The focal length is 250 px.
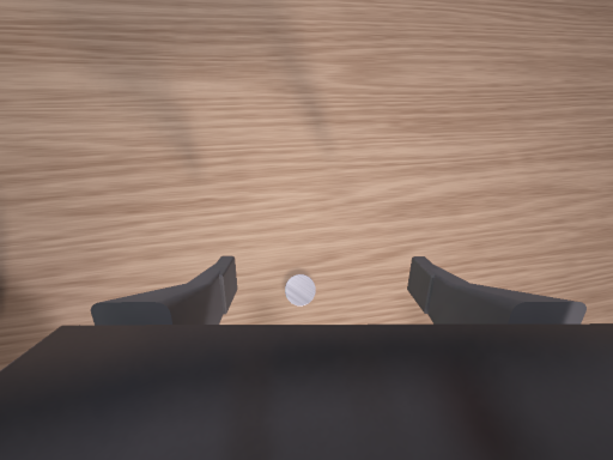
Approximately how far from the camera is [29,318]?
0.432 ft

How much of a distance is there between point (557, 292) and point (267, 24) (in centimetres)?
28.4

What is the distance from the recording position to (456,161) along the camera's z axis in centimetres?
18.5

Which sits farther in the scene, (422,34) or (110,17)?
(422,34)

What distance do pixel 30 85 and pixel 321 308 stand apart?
0.737 feet

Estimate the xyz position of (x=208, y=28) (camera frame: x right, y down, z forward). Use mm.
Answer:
(-69, -143, 178)

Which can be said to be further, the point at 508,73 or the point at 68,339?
the point at 508,73

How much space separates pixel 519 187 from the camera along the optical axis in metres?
0.189

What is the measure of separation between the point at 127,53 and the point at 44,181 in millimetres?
97

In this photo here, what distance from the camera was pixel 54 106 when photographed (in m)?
0.154

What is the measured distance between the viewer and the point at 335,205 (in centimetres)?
16.6

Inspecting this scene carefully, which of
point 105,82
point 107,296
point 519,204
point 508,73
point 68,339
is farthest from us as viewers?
point 508,73

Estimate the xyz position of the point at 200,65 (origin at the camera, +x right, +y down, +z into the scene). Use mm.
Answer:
(-73, -113, 172)

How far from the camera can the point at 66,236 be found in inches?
5.55

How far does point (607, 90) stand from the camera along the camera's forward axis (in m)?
0.220

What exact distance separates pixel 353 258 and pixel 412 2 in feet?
0.722

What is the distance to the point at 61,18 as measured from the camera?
6.48 inches
